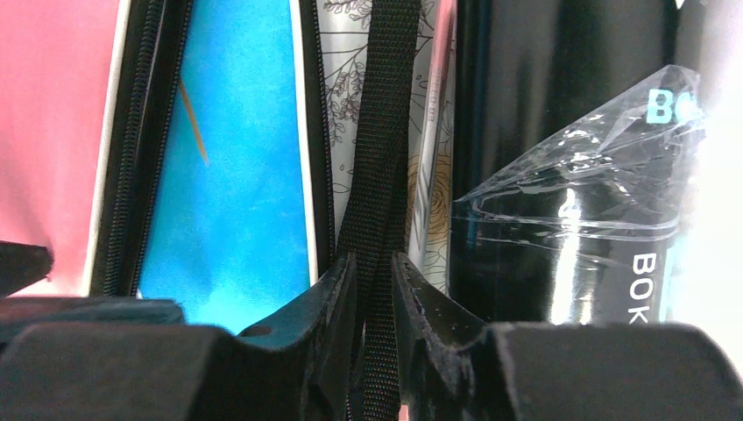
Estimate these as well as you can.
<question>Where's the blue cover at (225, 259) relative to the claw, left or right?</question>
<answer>Left</answer>
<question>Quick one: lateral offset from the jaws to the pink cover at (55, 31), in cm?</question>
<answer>Left by 11.9 cm</answer>
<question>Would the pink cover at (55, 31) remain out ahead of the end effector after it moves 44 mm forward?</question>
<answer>Yes</answer>
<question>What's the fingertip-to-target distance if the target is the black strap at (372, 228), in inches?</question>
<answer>~0.6 in</answer>
